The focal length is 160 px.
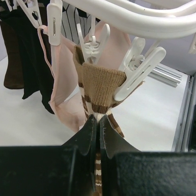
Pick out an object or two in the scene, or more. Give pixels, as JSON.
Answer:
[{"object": "pale pink sock", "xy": [63, 69]}, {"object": "black sock", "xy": [30, 61]}]

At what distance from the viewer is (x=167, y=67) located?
72.0 centimetres

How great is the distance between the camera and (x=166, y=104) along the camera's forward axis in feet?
1.997

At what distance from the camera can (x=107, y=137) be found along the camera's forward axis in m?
0.091

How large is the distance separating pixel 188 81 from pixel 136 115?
1.139ft

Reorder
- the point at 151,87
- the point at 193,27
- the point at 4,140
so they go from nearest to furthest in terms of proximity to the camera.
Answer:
1. the point at 193,27
2. the point at 4,140
3. the point at 151,87

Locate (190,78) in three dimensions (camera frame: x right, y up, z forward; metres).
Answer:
(0.435, 0.093, 0.743)

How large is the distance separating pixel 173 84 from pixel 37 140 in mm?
559

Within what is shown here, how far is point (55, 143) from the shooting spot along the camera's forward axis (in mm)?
471

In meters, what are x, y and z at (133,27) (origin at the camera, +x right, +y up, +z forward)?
(0.022, 0.043, 0.096)

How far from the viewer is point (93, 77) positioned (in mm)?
128

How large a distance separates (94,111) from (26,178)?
0.109 metres

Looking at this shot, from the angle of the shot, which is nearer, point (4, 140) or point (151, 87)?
point (4, 140)

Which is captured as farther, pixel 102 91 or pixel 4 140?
pixel 4 140

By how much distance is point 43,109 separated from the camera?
52.9cm

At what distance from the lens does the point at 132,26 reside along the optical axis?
97 mm

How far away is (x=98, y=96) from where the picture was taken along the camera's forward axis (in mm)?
132

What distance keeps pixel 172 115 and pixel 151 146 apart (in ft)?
0.511
